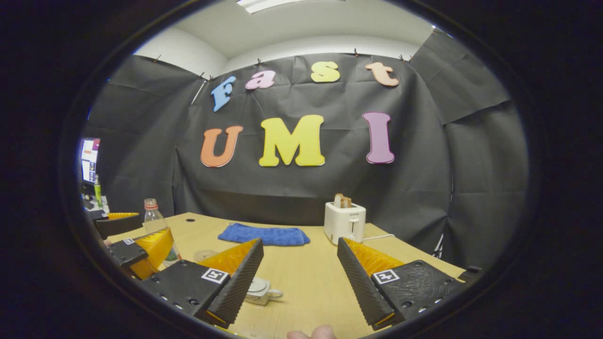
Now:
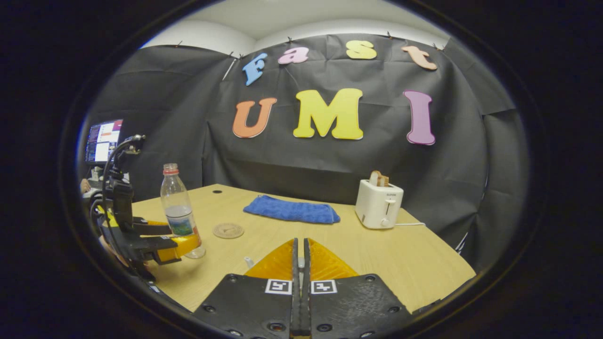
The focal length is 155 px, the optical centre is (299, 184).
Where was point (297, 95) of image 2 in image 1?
[262, 123]
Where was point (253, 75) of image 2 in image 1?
[220, 100]
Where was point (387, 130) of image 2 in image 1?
[347, 154]
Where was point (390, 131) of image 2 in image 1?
[350, 154]
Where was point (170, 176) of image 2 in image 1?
[151, 211]
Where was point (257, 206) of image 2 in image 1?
[231, 233]
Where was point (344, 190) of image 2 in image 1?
[311, 214]
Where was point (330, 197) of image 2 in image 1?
[299, 221]
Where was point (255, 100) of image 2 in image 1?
[221, 128]
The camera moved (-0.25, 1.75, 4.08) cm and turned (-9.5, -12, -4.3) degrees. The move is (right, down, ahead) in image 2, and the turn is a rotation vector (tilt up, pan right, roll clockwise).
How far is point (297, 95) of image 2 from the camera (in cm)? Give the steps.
Match in image 1: (262, 123)
Lens distortion: too large to triangulate
Depth ~ 80.3 cm
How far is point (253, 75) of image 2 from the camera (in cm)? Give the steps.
Match in image 1: (220, 100)
Lens distortion: too large to triangulate
Depth ~ 97.8 cm
